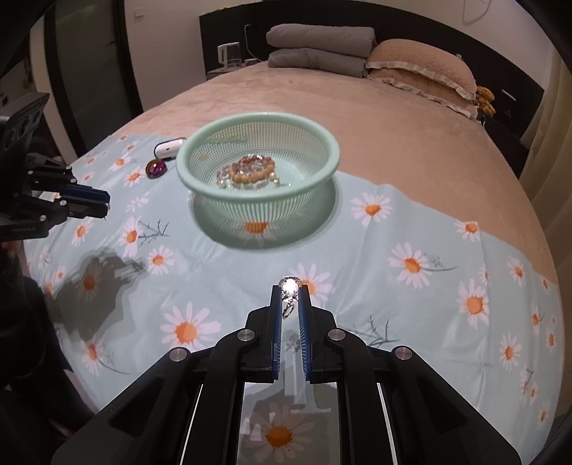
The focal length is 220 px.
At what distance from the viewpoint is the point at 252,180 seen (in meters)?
0.32

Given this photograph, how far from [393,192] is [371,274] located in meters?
0.14

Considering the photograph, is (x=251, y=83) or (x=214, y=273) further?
(x=251, y=83)

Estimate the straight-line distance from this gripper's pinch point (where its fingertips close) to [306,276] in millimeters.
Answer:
108

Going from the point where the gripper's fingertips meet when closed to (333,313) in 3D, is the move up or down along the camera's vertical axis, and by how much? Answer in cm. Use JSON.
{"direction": "down", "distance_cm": 4.0}

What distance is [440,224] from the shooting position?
0.887 feet

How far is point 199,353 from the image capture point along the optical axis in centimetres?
7.2

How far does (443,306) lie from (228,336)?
0.24 meters

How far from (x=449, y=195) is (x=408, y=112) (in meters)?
0.48

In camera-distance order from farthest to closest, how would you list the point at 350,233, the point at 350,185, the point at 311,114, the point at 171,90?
1. the point at 171,90
2. the point at 311,114
3. the point at 350,185
4. the point at 350,233

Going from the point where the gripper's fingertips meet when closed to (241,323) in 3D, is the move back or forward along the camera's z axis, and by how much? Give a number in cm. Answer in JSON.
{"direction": "forward", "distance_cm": 7.5}

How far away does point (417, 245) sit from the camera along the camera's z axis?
248 millimetres

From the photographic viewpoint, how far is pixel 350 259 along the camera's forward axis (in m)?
0.24

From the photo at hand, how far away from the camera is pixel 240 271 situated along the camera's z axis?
24.0cm

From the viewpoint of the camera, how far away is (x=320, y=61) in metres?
0.95

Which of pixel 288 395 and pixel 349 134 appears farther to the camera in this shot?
pixel 349 134

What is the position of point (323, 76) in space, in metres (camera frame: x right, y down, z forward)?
(0.194, -0.823, 0.887)

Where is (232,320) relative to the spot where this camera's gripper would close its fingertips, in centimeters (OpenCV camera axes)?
(-5.3, 4.6, 7.6)

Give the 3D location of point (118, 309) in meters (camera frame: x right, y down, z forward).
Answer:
(-0.202, 0.087, 0.200)

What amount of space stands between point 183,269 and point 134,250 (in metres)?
0.09

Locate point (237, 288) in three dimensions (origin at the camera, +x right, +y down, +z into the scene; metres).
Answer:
(-0.051, 0.054, 0.227)

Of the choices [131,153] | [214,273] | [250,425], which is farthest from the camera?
[131,153]

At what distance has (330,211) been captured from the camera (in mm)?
291

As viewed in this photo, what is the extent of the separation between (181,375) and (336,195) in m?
0.29

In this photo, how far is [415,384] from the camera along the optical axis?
0.157 ft

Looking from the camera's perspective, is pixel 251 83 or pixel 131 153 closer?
pixel 131 153

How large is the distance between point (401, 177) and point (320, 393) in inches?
13.79
